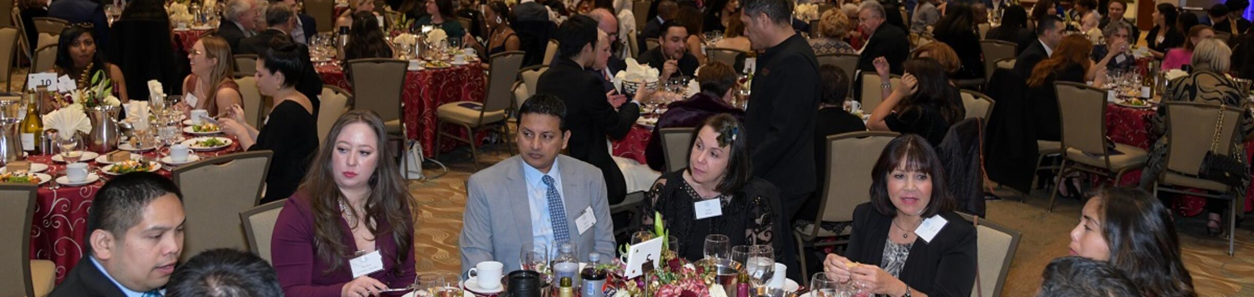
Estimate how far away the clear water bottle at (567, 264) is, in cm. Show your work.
Edges: (569, 243), (569, 292)
Real span ≈ 12.3 cm
Span in the image = 292 − 243 = 49 px
Focal length ≈ 1240 px
Depth = focal length × real span / span in the image = 1240 × 12.3 / 49 = 311.3 cm
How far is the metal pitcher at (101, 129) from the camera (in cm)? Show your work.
Edges: (103, 105), (103, 153)
Real span ≈ 20.0 cm
Span in the image = 153 − 105 = 48 px
Depth = focal length × real span / span in the image = 1240 × 20.0 / 48 = 516.7 cm
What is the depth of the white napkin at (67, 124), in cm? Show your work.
Edges: (44, 129), (89, 117)
Real span ≈ 18.7 cm
Span in the image = √((89 − 44)² + (129 − 117)²) = 47 px
Depth = focal length × real span / span in the image = 1240 × 18.7 / 47 = 493.4 cm
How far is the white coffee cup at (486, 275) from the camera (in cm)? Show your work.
Edges: (474, 276), (503, 276)
Real span ≈ 7.5 cm
Span in the image = 503 − 474 = 29 px
Depth = focal length × real span / span in the image = 1240 × 7.5 / 29 = 320.7 cm
